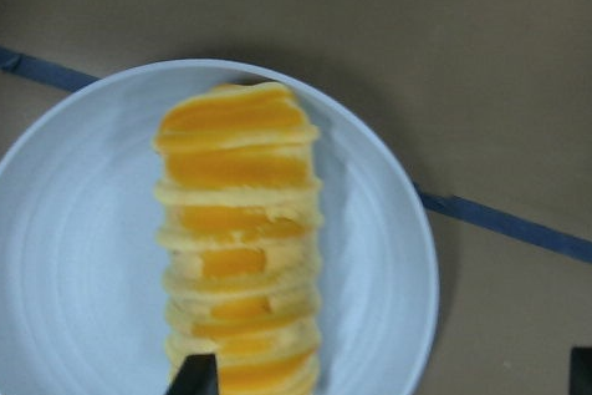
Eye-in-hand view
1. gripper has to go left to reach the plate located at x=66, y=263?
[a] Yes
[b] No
[a] Yes
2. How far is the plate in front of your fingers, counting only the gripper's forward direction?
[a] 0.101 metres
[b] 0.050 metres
[a] 0.101 metres
